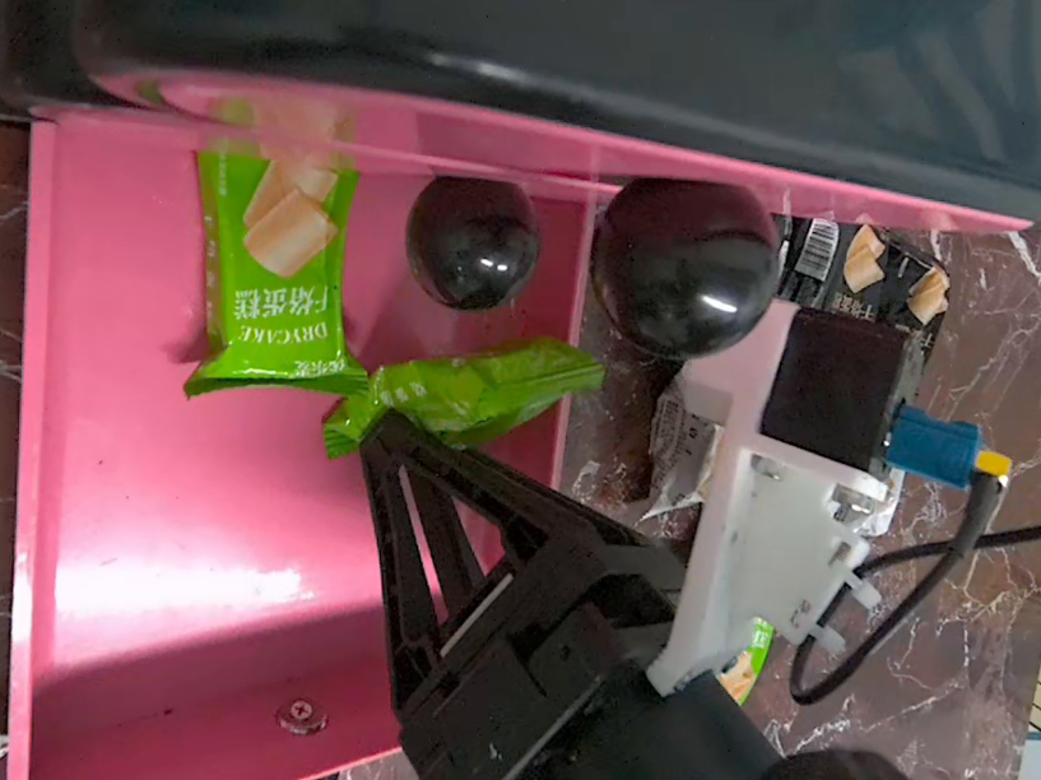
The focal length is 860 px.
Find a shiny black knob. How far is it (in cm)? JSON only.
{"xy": [469, 226], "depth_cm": 18.5}
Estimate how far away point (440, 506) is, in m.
0.27
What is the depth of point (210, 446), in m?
0.26
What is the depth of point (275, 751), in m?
0.25
